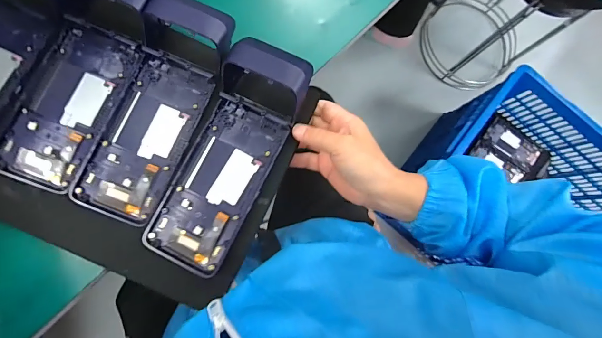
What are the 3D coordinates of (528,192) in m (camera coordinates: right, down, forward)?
(0.224, 0.022, 0.319)

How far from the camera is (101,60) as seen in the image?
35.9cm

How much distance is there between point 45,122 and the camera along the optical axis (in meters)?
0.35

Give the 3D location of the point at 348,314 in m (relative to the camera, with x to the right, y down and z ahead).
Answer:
(0.034, 0.100, 0.234)

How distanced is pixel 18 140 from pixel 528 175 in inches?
44.36

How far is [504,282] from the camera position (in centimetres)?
24.3

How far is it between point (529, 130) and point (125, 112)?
3.476 ft

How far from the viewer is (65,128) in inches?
13.72

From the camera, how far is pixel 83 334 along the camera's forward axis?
111.5cm

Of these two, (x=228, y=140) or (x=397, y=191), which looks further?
(x=228, y=140)

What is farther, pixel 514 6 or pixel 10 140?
pixel 514 6

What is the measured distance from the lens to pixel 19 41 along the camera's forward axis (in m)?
0.36

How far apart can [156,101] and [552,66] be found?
187.4 centimetres

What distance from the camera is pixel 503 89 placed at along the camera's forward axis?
830 mm

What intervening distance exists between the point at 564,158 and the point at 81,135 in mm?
1203

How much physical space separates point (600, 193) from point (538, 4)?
2.121ft

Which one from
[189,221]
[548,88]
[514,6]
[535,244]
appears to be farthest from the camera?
[514,6]

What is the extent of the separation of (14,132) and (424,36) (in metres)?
1.23

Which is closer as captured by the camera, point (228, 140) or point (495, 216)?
point (495, 216)

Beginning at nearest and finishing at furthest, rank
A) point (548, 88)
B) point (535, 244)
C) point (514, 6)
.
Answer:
1. point (535, 244)
2. point (548, 88)
3. point (514, 6)

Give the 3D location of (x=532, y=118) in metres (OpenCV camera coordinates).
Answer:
(0.675, -0.146, 0.933)

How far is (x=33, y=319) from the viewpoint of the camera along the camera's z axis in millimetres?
350

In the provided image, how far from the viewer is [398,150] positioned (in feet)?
4.02
